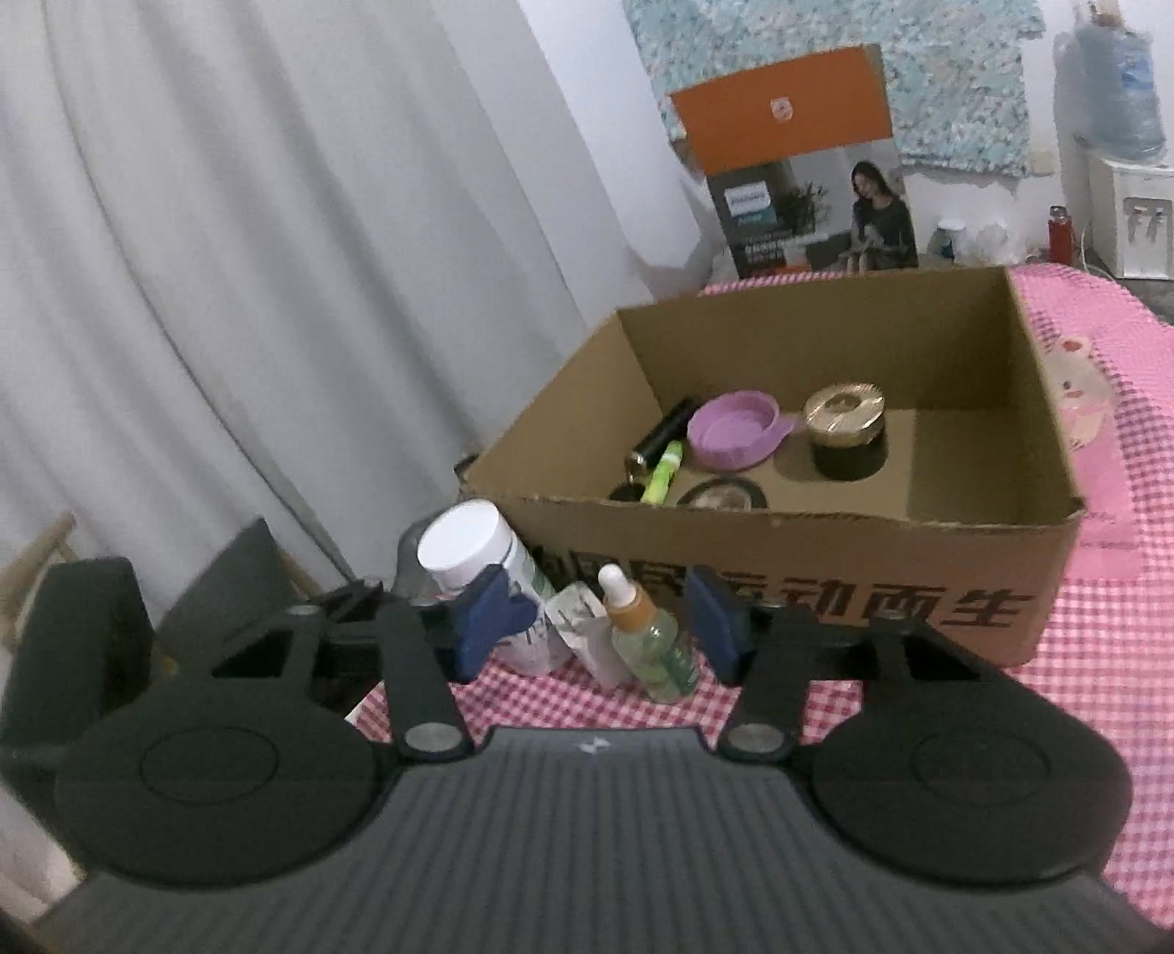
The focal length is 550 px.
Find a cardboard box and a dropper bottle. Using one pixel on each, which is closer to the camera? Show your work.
Cardboard box: at (963, 528), depth ≈ 16.5 cm
Dropper bottle: at (646, 634), depth ≈ 25.3 cm
Depths: 16.5 < 25.3
Answer: cardboard box
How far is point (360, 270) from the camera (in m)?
1.194
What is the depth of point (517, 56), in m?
1.203
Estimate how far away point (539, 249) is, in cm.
154.2
